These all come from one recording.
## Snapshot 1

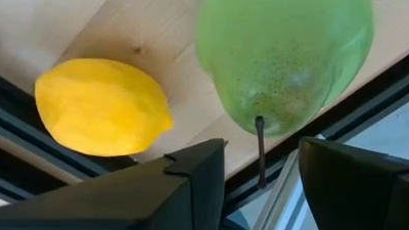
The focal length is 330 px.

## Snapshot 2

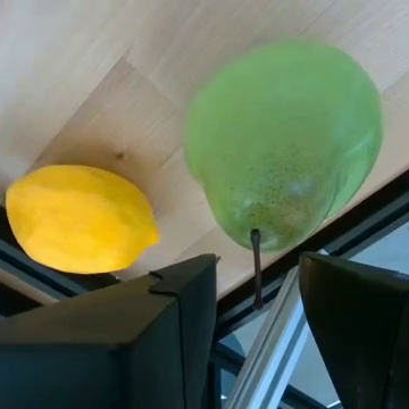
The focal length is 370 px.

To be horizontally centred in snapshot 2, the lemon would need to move right.
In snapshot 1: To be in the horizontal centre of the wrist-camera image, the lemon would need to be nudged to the right.
